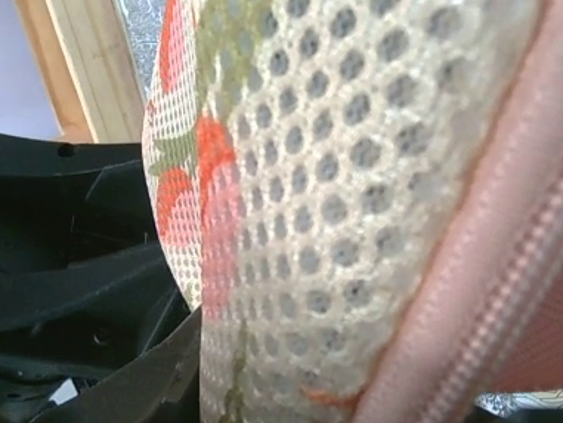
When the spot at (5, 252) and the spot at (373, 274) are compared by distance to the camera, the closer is the spot at (373, 274).
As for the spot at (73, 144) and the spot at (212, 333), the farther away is the spot at (73, 144).
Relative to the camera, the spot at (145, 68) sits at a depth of 47.1 cm.
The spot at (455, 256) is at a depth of 5.6 cm.
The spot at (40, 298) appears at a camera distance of 18.5 cm.
